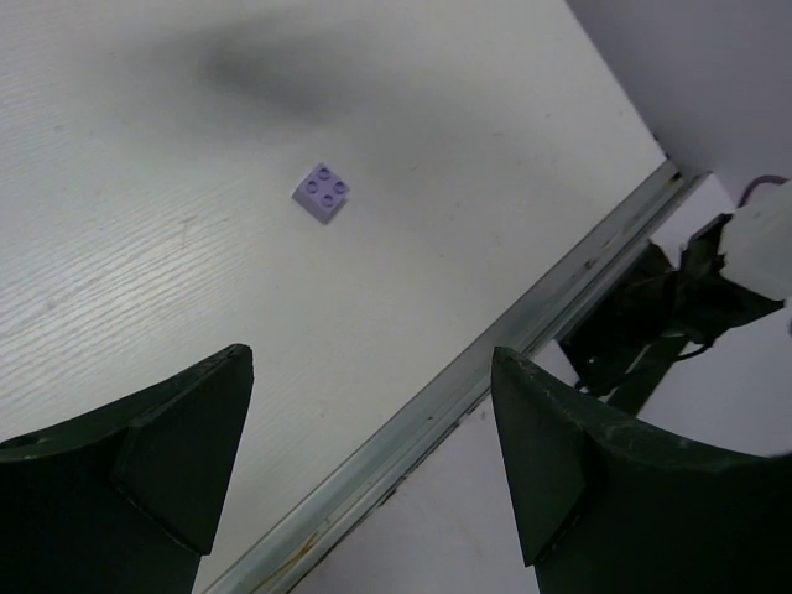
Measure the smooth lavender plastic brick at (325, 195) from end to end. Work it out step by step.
Real span ≈ 3.5 cm
Edge pixels: (305, 178), (339, 208)
Span in the image = √((339 - 305)² + (208 - 178)²) = 45 px
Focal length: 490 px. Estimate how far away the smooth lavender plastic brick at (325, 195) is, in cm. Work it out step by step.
Distance from the camera = focal length × real span / span in the image = 490 × 3.5 / 45 = 38.1 cm
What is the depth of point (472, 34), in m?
0.52
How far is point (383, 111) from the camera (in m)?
0.44
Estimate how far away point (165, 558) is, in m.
0.09
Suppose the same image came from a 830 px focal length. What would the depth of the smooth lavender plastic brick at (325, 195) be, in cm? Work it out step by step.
Distance from the camera = focal length × real span / span in the image = 830 × 3.5 / 45 = 64.6 cm
